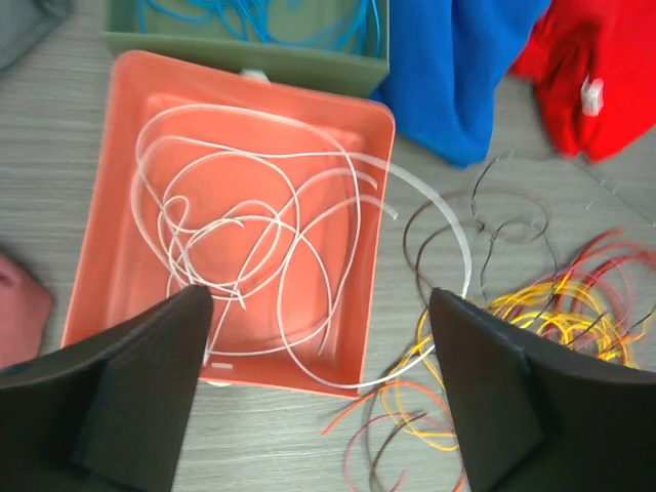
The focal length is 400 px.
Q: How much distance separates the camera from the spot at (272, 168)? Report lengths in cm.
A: 31.5
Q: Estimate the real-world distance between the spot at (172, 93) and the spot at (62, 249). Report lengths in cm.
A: 13.9
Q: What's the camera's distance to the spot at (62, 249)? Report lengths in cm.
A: 28.9
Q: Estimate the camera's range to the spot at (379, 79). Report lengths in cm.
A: 28.5
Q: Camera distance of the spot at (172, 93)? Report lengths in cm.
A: 29.5
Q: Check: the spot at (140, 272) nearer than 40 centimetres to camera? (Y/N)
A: Y
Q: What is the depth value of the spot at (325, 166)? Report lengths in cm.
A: 32.4
